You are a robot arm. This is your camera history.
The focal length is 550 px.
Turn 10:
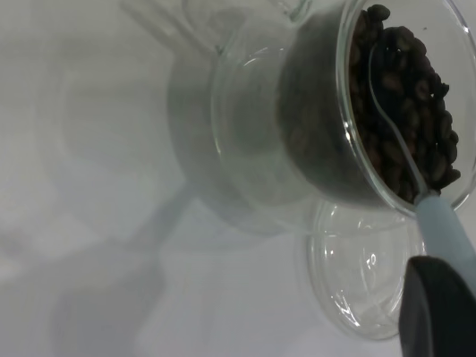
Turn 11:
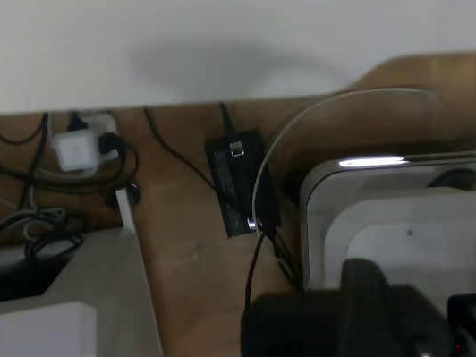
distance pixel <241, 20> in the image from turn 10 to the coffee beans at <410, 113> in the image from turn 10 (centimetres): 10
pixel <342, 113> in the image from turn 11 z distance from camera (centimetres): 64
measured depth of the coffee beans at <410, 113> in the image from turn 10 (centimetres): 20
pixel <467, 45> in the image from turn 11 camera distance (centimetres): 41
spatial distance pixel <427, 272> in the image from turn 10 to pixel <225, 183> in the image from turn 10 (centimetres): 13
